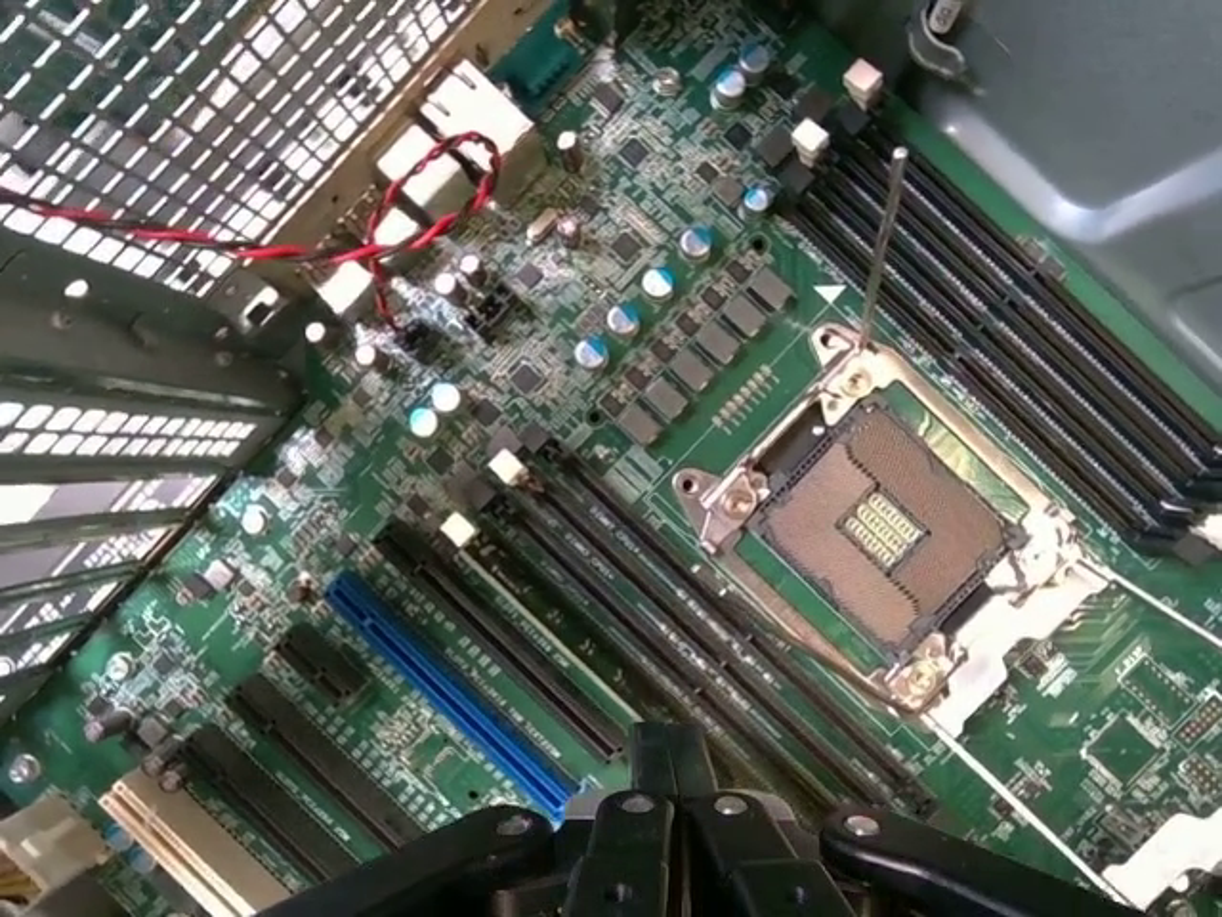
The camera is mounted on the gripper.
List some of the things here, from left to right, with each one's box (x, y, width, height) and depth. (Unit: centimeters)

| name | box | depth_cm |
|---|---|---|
| green computer motherboard | [6, 2, 1216, 881] | 21.1 |
| beige PCI slot | [99, 770, 191, 147] | 20.2 |
| black RAM slot | [183, 724, 174, 157] | 20.6 |
| black RAM slot | [227, 672, 195, 178] | 20.5 |
| black expansion slot | [273, 621, 96, 84] | 20.6 |
| blue PCI slot | [325, 571, 254, 250] | 20.5 |
| black expansion slot | [374, 520, 252, 240] | 20.4 |
| black RAM slot | [500, 501, 342, 311] | 20.9 |
| black RAM slot | [550, 443, 384, 371] | 20.8 |
| blue and silver capacitor | [573, 336, 36, 35] | 20.3 |
| blue and silver capacitor | [605, 304, 37, 34] | 20.2 |
| blue and silver capacitor | [642, 267, 34, 37] | 20.3 |
| blue and silver capacitor | [680, 225, 32, 37] | 20.2 |
| blue and silver capacitor | [710, 67, 37, 44] | 20.2 |
| blue and silver capacitor | [737, 40, 36, 46] | 20.1 |
| blue and silver capacitor | [739, 183, 36, 37] | 20.1 |
| black RAM slot | [829, 147, 376, 359] | 20.3 |
| black RAM slot | [867, 132, 355, 338] | 20.2 |

